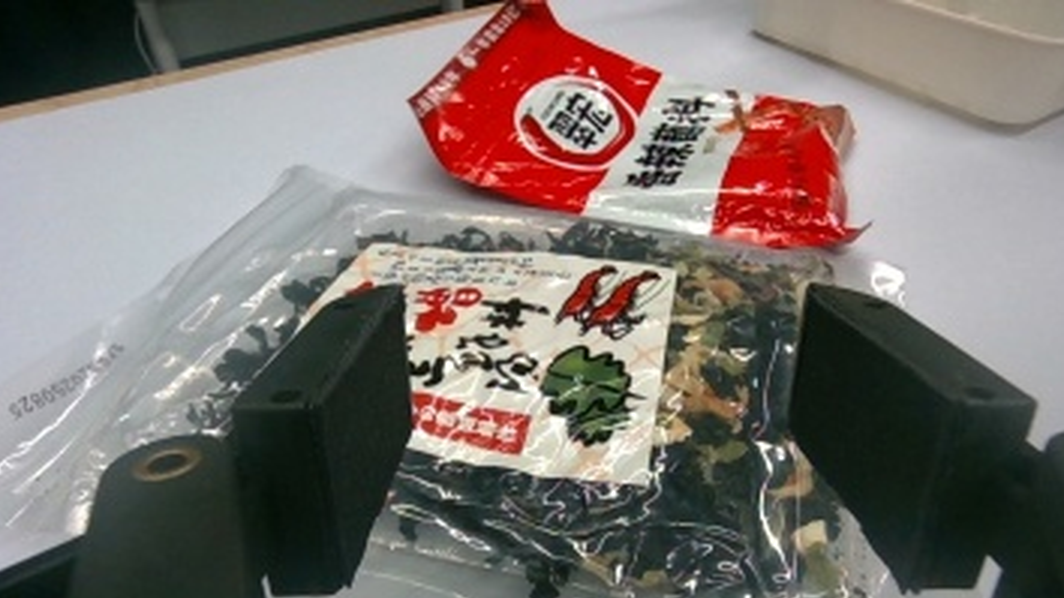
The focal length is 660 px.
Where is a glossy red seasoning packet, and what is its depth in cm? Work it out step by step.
Position in the image: (560, 124)
Endpoints: (446, 70), (842, 212)
Span in pixels = sqrt((842 - 446)^2 + (212 - 70)^2) = 421 px
Physical span ≈ 20.7 cm
Depth = focal length * physical span / span in pixels = 660 * 20.7 / 421 = 32.5 cm
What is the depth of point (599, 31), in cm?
48.5
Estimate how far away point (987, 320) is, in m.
0.259
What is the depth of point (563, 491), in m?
0.168
